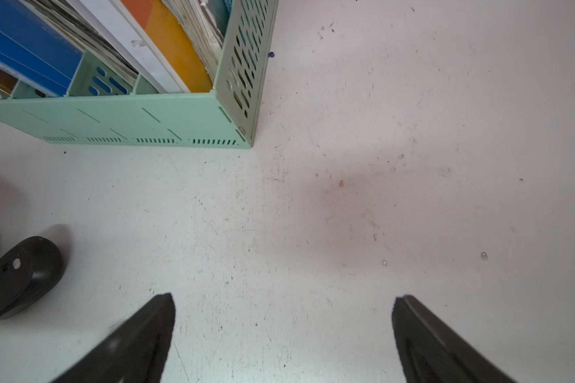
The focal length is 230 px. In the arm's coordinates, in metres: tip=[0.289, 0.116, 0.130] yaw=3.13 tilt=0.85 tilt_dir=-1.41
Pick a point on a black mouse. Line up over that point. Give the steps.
Black mouse: pixel (26, 273)
Spot straight below the gripper: (314, 291)
Offset right in the image: about -0.300 m
Offset up in the image: about 0.011 m
Image right, in the arm's axes = (cos(yaw), sin(yaw)) = (cos(3.13), sin(3.13)) = (-1.000, 0.012)
Image up, in the arm's axes = (-sin(yaw), cos(yaw)) = (-0.012, -1.000)
Move = offset right * image right + offset up * image up = -0.300 * (-1.000, 0.012) + 0.011 * (-0.012, -1.000) = (0.300, -0.015) m
Target = tip + move = (0.289, 0.116) + (0.300, -0.015) = (0.589, 0.101) m
Length of the move = sqrt(0.300^2 + (-0.015)^2) = 0.300 m
Already lined up (within 0.02 m)? 0.300 >= 0.02, so no
